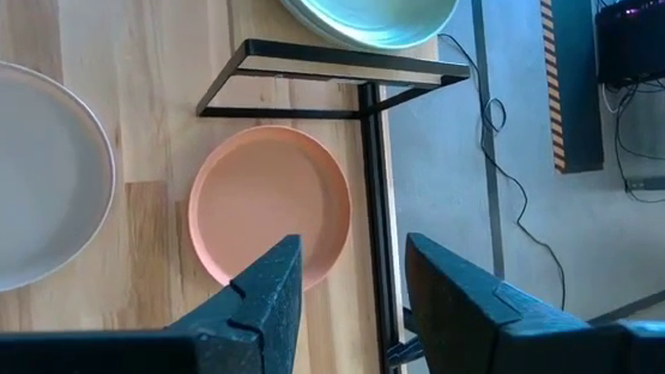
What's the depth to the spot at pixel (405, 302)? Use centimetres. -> 51.7
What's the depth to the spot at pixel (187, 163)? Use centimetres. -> 39.2
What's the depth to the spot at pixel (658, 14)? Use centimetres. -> 226.4
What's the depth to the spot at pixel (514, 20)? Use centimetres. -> 207.8
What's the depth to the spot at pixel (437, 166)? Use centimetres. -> 175.1
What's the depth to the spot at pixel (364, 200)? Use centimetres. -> 50.1
